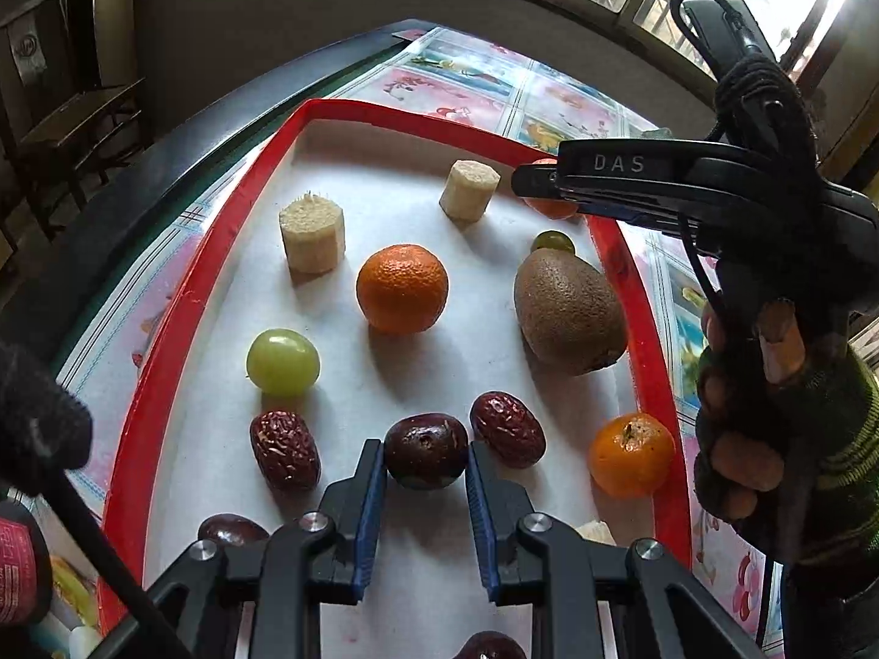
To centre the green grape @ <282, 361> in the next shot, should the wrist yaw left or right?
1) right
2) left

2) left

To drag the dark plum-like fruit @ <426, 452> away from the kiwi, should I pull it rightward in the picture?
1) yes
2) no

2) no

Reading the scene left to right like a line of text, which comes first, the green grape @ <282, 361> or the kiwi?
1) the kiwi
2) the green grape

2) the green grape

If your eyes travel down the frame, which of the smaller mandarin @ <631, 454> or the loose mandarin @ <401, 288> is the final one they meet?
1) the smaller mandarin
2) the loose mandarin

1) the smaller mandarin

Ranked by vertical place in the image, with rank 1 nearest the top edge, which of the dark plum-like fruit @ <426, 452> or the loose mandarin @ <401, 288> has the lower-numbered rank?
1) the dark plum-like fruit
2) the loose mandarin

2) the loose mandarin

